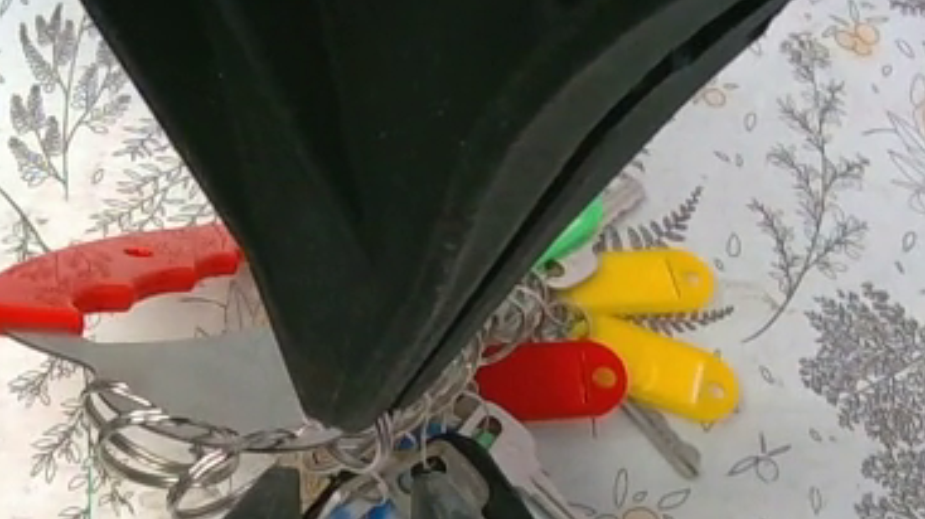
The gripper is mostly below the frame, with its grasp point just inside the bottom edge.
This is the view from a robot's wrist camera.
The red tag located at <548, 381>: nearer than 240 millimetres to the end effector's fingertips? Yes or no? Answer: yes
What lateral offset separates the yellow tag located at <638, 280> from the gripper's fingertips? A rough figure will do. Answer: right 81 millimetres
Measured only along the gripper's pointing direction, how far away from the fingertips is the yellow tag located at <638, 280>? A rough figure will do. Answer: 122 millimetres
